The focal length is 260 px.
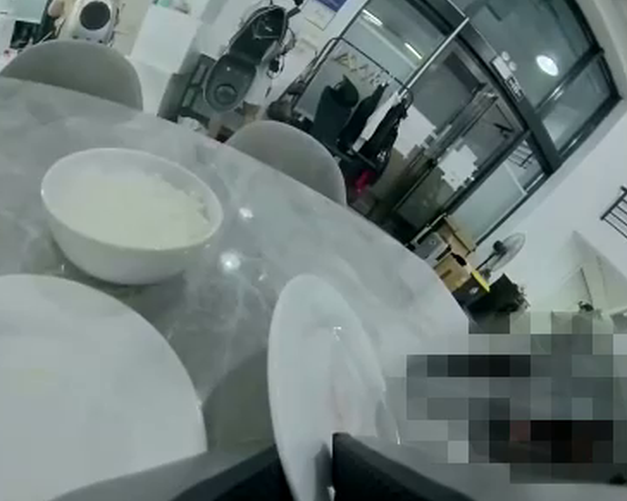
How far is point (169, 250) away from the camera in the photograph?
0.369ft

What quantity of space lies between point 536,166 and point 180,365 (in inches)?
192.68

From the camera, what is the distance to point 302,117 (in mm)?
2791

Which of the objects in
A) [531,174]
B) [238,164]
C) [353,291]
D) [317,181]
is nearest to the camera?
[353,291]

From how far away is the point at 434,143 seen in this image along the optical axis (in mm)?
3169

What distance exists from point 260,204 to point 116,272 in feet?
0.722

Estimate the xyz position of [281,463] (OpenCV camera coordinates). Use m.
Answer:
(-0.011, 0.069, 0.066)

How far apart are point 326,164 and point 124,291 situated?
20.37 inches

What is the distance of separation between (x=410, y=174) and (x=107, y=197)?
3658mm

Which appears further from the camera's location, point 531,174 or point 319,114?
point 531,174

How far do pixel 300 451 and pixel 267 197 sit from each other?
30.7 centimetres

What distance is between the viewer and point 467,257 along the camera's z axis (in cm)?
352.8

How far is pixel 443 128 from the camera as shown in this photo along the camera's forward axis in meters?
3.075

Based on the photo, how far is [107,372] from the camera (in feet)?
0.283

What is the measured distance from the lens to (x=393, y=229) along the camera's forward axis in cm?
376.4

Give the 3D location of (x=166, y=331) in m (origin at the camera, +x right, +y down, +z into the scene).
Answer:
(-0.083, 0.042, 0.128)

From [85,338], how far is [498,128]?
4.307 m

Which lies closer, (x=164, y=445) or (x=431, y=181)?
(x=164, y=445)

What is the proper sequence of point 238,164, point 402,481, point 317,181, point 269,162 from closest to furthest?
point 402,481 → point 238,164 → point 269,162 → point 317,181

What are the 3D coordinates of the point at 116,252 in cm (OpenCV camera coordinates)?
(-8.5, -0.3, 9.8)

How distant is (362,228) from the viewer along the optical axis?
0.484 m

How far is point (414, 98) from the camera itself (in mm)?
2894

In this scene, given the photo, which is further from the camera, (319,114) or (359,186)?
(359,186)
